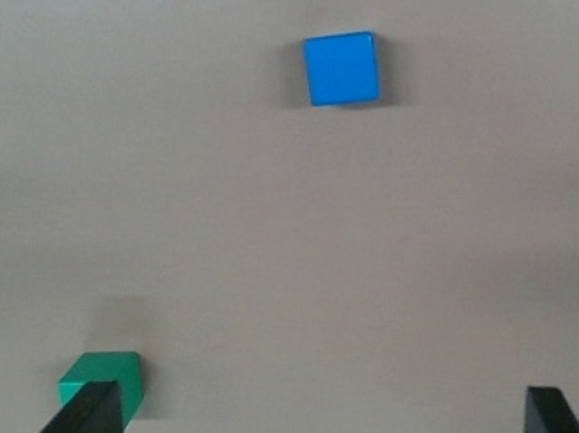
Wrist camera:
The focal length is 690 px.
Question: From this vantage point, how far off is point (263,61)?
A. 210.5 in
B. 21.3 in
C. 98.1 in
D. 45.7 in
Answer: B.

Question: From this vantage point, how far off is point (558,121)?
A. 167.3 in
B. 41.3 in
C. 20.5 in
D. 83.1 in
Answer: C.

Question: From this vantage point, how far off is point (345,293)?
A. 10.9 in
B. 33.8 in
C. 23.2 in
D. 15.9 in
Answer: C.

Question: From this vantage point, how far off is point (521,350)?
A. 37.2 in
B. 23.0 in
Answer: B.

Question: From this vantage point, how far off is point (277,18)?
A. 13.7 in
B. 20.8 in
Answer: B.

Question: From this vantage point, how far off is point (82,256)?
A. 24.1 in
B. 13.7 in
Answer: A.

